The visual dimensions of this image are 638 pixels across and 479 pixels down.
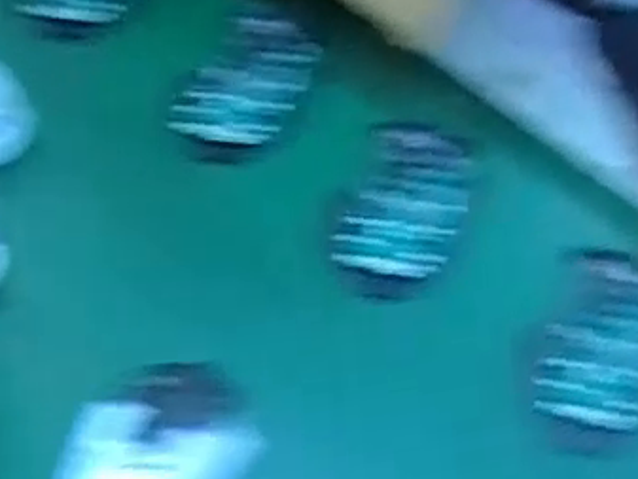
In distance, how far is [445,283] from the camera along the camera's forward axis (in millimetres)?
652

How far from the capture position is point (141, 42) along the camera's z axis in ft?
2.510

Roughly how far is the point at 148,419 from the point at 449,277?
18.2 centimetres

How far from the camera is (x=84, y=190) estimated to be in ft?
2.264

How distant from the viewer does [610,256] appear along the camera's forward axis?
65.2cm

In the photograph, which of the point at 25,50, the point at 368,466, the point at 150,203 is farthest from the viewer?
the point at 25,50

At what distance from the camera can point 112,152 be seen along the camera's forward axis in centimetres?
70.7

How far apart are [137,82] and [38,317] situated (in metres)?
0.171

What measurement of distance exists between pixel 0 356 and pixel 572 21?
0.408 m

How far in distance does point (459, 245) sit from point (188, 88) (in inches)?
7.92

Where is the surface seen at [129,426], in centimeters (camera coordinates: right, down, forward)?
(-9.1, 9.0, 58.2)

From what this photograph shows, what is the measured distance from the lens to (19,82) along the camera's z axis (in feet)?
2.416

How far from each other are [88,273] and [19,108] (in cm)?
12.4

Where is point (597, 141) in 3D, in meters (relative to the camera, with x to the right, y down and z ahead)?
(0.170, -0.060, 0.716)

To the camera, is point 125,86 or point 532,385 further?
point 125,86

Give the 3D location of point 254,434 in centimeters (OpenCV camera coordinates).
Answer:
(-3.3, 10.2, 62.6)

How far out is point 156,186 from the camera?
697mm

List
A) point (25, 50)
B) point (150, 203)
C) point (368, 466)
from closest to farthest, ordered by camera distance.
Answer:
point (368, 466) < point (150, 203) < point (25, 50)

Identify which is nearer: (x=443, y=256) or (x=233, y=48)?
(x=443, y=256)

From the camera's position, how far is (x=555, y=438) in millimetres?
597

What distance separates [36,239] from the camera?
0.670 metres

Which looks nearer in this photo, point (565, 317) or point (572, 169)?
point (565, 317)

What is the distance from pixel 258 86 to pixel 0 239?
0.183m
